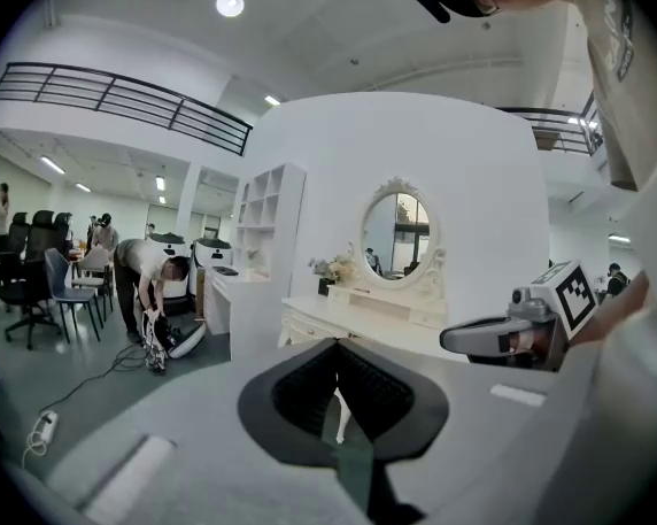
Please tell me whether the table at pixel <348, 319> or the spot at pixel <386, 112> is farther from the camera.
That's the spot at pixel <386, 112>.
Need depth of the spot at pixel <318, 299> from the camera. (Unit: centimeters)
I'd estimate 121.7 cm.
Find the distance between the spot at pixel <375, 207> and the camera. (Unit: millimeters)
1215 mm or so.
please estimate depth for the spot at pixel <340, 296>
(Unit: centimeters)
That's 119.0 cm.
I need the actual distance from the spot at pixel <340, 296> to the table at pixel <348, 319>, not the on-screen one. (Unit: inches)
Somewhere around 11.8 in.
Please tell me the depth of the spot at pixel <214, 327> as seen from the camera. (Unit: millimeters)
Around 1931 mm.
